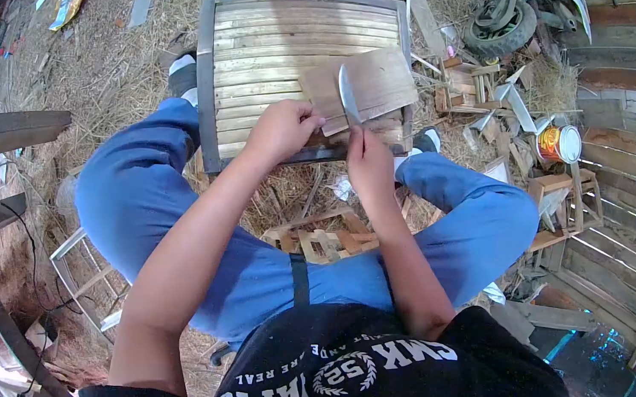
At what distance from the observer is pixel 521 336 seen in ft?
3.417

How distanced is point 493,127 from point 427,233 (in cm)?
80.4

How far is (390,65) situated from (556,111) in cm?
101.7

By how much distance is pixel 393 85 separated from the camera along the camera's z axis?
41.3 centimetres

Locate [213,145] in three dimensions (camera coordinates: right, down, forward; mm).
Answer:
(-176, -87, 410)

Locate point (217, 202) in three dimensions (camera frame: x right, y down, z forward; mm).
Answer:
(-109, 4, 270)

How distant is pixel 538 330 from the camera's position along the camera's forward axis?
1.038m

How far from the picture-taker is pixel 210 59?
1.228ft

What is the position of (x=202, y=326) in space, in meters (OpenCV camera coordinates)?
(-0.191, 0.203, 0.359)

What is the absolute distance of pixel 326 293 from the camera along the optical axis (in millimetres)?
425

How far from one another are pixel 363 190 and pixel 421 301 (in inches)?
7.69

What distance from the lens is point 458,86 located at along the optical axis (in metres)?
0.872

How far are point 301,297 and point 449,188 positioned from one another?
43.3 cm

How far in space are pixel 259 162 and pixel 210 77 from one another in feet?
0.708

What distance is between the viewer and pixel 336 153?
0.461 m

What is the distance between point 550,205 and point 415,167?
0.982m

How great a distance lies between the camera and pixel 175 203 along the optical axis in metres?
0.319

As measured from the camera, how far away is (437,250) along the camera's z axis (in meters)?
0.458
